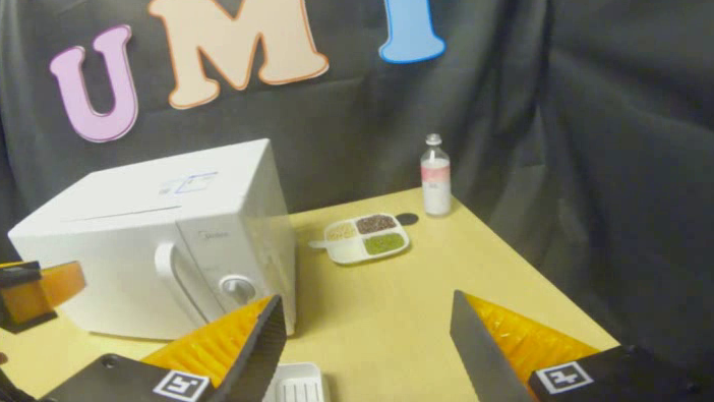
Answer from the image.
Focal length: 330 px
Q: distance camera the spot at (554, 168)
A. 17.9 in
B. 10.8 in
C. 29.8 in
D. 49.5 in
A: C.
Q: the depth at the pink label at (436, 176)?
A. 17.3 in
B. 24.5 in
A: B.
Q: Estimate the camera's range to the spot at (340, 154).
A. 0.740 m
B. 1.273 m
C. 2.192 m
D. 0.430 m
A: A.
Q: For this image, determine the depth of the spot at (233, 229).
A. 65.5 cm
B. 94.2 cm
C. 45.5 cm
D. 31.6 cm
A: D.
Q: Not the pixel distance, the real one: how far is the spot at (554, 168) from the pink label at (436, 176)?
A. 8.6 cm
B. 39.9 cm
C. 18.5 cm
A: B.
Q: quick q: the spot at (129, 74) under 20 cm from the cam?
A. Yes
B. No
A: B.
